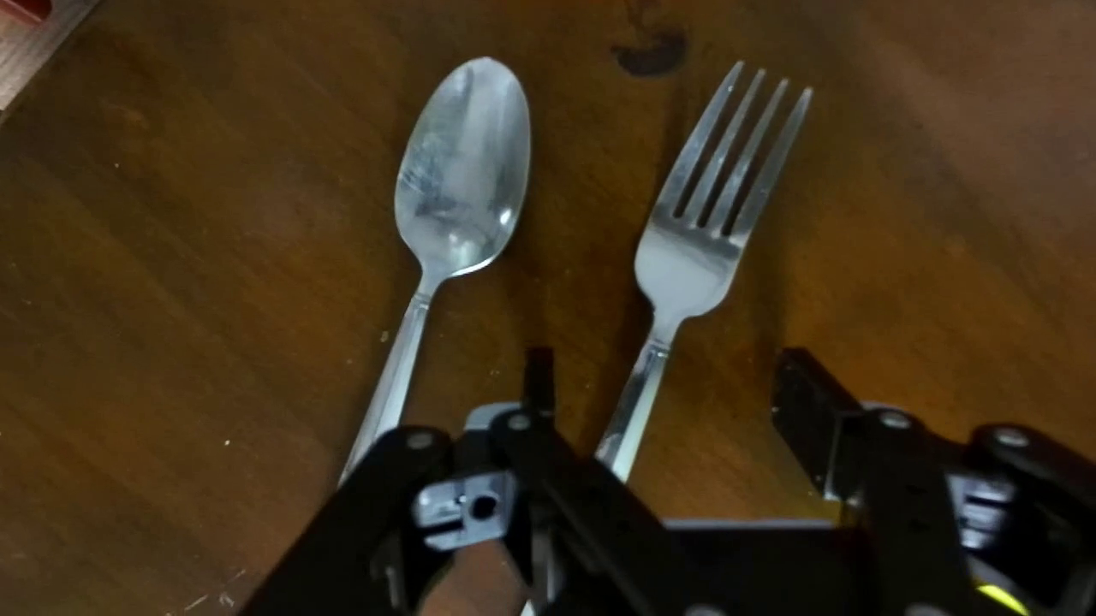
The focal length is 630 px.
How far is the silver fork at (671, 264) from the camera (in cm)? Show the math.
True size ≈ 2.7 cm
Endpoints: (637, 250), (728, 289)
Size in pixels = √((728 - 637)² + (289 - 250)²) = 99 px
Distance from the camera = focal length · true size / size in pixels = 630 · 2.7 / 99 = 17.2 cm
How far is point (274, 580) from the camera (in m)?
0.083
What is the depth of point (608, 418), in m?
0.176
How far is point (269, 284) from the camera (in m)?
0.175
